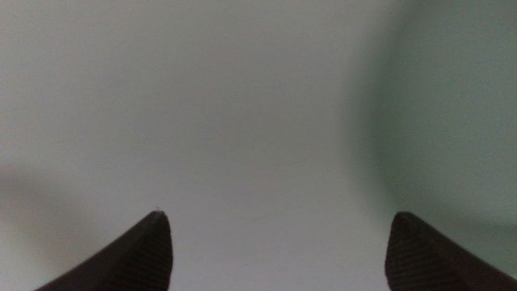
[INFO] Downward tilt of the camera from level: 83 degrees
